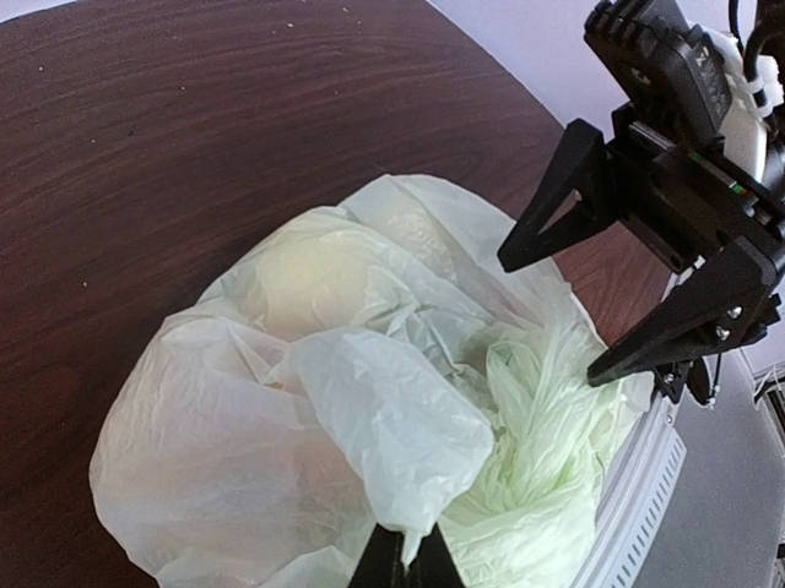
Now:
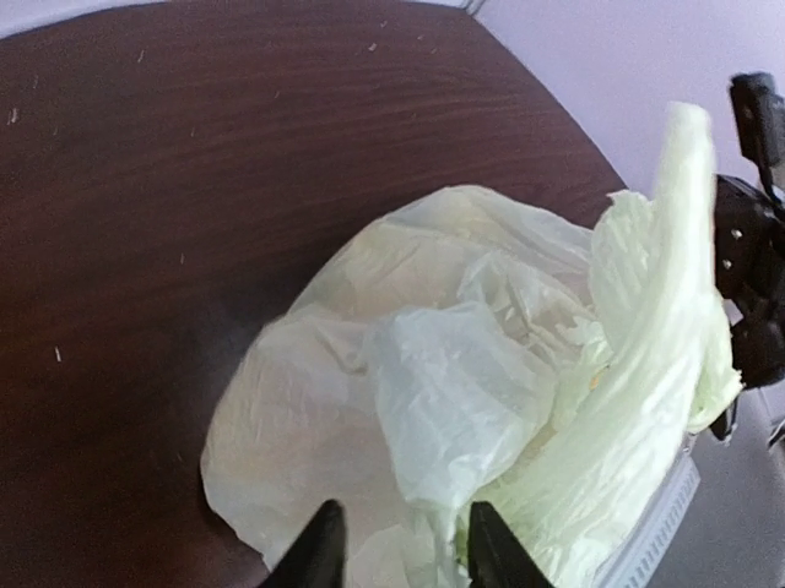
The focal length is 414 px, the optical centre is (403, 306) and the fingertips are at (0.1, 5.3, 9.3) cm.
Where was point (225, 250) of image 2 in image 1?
[131, 265]
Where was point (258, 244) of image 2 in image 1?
[165, 254]
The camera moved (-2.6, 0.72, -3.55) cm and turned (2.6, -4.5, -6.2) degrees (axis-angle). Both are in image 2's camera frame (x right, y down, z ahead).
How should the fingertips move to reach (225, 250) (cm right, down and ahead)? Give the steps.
Match in image 1: (131, 265)
Lens distortion: too large to triangulate
Depth ≈ 26.8 cm
Right of the camera ≈ -12.4 cm
Down from the camera ≈ -3.9 cm
From the fingertips = (right, down, depth) − fingertips = (-12.4, -3.9, 26.8) − (0.1, 5.3, 9.3) = (-12.5, -9.2, 17.5) cm
If I closed now, would that point be between the fingertips? no
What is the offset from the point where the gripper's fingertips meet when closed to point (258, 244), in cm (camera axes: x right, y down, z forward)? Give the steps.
Match in image 1: (165, 254)
Lens distortion: too large to triangulate
Depth ≈ 28.1 cm
Right of the camera ≈ -10.3 cm
Down from the camera ≈ -4.4 cm
From the fingertips = (right, down, depth) − fingertips = (-10.3, -4.4, 28.1) − (0.1, 5.3, 9.3) = (-10.4, -9.7, 18.8) cm
If I closed now, would that point be between the fingertips? no
